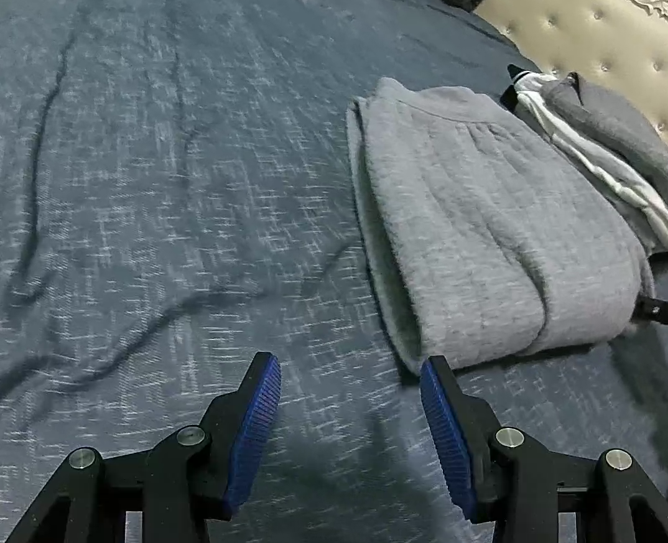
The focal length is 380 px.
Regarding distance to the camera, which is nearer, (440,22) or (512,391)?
(512,391)

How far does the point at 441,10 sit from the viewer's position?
2.595 ft

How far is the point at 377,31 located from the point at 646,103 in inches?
23.88

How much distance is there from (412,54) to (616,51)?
553 millimetres

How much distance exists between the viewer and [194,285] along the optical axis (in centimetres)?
20.0

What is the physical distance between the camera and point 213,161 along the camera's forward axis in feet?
0.813

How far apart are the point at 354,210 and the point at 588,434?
228mm

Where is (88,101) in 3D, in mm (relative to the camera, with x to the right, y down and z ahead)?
(-191, -128, 232)

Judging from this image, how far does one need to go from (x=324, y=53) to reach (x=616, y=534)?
46.9 centimetres

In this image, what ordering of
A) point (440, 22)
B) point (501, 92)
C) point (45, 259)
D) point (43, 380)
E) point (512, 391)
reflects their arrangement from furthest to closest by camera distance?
1. point (440, 22)
2. point (501, 92)
3. point (512, 391)
4. point (45, 259)
5. point (43, 380)

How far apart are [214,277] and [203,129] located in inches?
4.84

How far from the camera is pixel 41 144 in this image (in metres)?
0.196

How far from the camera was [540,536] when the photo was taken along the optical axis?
46mm

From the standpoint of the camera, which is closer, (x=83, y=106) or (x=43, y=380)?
(x=43, y=380)

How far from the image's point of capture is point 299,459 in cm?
16.8

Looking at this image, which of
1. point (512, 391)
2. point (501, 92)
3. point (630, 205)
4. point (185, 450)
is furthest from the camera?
point (501, 92)

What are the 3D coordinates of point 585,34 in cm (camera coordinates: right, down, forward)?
(59.3, -56.5, 64.5)

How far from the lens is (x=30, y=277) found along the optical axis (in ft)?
0.518

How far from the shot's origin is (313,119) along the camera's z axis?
312 millimetres

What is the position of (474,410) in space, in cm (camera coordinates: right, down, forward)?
(3.4, 3.4, 8.6)

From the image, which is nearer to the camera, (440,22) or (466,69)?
(466,69)

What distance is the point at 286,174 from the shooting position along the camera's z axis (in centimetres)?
26.5

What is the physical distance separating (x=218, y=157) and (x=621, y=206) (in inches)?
19.19
